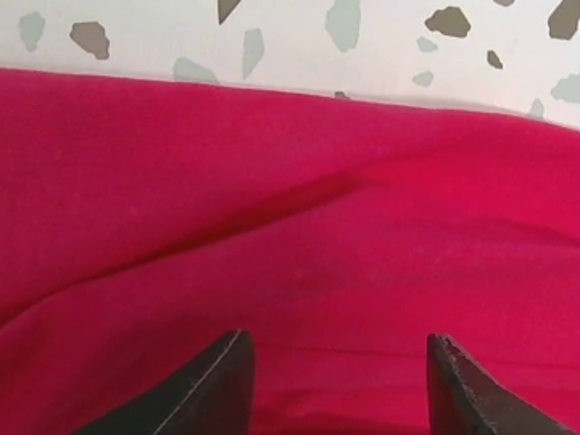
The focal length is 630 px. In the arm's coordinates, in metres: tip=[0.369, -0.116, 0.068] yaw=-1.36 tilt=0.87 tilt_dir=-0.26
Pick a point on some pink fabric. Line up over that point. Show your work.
Pink fabric: pixel (60, 232)
Going straight down, the gripper lands at: (274, 312)
Offset right in the image ≈ -0.057 m
Offset up in the image ≈ 0.025 m
Image right, in the arm's axes = (cos(yaw), sin(yaw)) = (cos(-1.36), sin(-1.36)) = (0.209, -0.978)
Image up, in the arm's axes = (-sin(yaw), cos(yaw)) = (0.978, 0.209)
Move = offset right × image right + offset up × image up = -0.057 × (0.209, -0.978) + 0.025 × (0.978, 0.209) = (0.013, 0.061) m
Goal = tip + move = (0.369, -0.116) + (0.013, 0.061) = (0.382, -0.055) m
Distance to move = √(0.013² + 0.061²) = 0.062 m
Lined up to begin with (within 0.02 m)? 0.062 ≥ 0.02, so no
